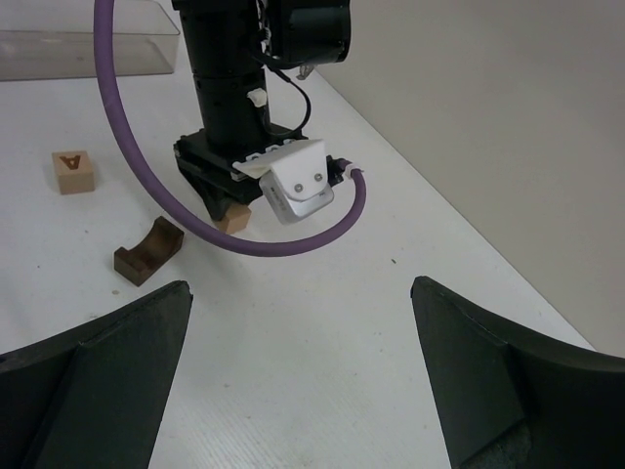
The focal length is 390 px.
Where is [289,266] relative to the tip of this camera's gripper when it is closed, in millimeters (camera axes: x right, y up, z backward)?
(-23, -13, -283)

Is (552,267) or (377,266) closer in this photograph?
(377,266)

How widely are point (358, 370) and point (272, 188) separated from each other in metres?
0.221

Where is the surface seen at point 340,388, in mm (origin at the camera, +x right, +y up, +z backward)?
(25, -146, -372)

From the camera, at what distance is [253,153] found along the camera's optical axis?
1.008ft

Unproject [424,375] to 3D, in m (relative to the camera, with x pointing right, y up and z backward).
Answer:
(0.119, -0.150, -0.417)

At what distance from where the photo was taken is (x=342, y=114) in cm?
64.7

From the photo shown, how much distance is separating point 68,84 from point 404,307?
48.4cm

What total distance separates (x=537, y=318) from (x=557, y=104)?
0.289m

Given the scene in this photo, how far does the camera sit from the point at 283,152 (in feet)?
0.927

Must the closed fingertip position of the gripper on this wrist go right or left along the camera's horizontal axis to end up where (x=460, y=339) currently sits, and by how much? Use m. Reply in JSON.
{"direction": "right", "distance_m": 0.044}

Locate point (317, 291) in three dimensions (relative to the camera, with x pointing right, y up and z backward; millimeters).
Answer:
(4, -60, -427)

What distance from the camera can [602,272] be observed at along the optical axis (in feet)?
1.660

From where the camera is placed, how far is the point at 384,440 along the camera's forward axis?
358mm

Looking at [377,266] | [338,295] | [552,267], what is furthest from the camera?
[552,267]

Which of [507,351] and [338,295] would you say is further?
[338,295]

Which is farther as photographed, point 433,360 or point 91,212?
point 91,212

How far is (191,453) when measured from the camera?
11.60 inches

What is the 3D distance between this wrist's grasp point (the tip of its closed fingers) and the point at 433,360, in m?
0.054

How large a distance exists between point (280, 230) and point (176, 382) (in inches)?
8.01

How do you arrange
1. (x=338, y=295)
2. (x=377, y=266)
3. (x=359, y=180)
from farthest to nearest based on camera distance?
1. (x=377, y=266)
2. (x=338, y=295)
3. (x=359, y=180)

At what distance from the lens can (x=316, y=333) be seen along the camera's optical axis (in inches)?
15.62

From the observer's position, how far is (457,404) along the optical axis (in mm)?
104

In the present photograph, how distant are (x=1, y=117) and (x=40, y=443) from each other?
0.460 m

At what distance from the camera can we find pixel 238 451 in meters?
0.308

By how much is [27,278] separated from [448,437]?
1.148 ft

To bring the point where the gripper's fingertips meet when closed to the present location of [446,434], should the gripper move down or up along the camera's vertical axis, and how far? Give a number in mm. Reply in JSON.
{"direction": "down", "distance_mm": 40}
